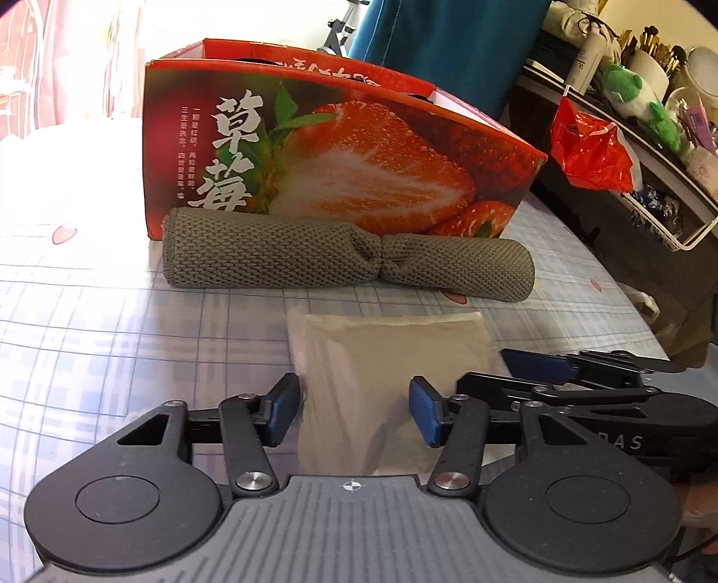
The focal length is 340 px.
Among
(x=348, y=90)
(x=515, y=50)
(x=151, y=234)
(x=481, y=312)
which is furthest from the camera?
(x=515, y=50)

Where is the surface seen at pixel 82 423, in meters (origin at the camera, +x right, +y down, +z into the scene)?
(-0.132, 0.058, 0.115)

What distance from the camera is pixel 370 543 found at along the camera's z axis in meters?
0.044

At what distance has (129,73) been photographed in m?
0.552

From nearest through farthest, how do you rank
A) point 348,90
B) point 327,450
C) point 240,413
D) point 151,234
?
1. point 240,413
2. point 327,450
3. point 348,90
4. point 151,234

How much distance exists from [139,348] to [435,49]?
0.568 m

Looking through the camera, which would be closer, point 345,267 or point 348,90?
point 348,90

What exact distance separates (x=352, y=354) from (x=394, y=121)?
146mm

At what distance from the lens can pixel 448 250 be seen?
0.792 feet

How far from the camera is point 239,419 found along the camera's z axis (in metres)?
0.087

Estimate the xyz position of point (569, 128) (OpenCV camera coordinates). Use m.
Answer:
(0.322, -0.261, 0.374)

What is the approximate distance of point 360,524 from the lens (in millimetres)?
49

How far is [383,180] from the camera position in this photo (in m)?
0.223

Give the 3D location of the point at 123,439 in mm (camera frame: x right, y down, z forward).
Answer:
(-60, 36, 67)

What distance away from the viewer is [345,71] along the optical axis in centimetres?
33.6

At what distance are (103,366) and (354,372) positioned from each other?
0.138m

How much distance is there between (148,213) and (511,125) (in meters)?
0.848

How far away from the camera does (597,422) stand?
10.1 centimetres

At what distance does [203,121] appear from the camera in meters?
0.160

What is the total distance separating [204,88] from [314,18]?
2.014 meters

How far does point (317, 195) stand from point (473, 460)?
19.5 centimetres

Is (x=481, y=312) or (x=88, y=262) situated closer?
(x=88, y=262)

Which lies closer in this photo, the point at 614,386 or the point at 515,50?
the point at 614,386
